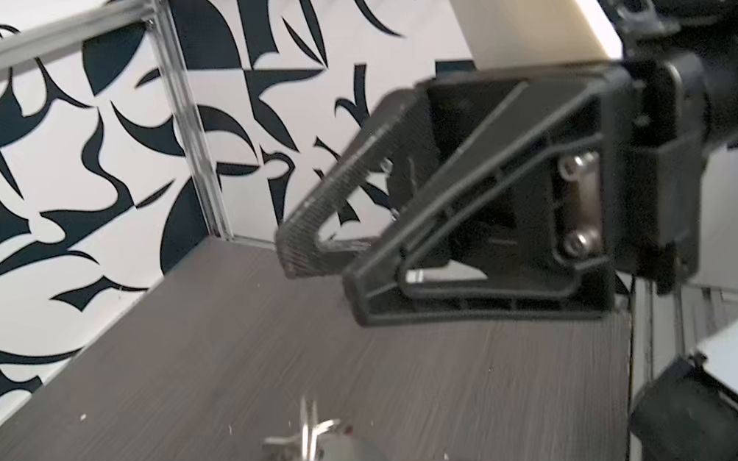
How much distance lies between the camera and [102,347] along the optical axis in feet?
2.365

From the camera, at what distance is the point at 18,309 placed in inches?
25.61

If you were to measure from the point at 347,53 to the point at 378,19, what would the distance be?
0.215 feet

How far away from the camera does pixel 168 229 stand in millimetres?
897

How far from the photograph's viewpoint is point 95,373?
0.675 metres

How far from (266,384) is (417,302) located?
0.543m

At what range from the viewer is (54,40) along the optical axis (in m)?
0.634

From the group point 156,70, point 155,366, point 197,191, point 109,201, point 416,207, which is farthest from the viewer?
point 197,191

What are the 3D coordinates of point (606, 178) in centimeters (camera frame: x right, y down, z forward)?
(6.2, -1.3, 14.3)

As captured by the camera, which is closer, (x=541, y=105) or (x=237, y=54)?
(x=541, y=105)

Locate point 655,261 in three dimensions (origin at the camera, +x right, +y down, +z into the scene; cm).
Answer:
(8.2, 0.8, 15.8)

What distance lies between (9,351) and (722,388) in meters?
0.804

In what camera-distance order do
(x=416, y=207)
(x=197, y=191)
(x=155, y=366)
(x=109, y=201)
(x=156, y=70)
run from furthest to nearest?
(x=197, y=191) > (x=156, y=70) > (x=109, y=201) > (x=155, y=366) > (x=416, y=207)

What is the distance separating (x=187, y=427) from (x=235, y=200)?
1.562 ft

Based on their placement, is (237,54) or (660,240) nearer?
(660,240)

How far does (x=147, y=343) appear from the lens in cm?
71.5

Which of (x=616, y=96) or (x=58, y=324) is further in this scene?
(x=58, y=324)

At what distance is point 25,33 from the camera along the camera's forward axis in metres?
0.599

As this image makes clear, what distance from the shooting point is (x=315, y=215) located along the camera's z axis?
161mm

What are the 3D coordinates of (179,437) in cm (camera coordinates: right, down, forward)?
(-22.9, 23.3, 57.1)

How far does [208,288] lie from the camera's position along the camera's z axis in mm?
816

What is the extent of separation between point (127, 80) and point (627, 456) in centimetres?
82.9

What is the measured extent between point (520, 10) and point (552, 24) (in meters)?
0.011
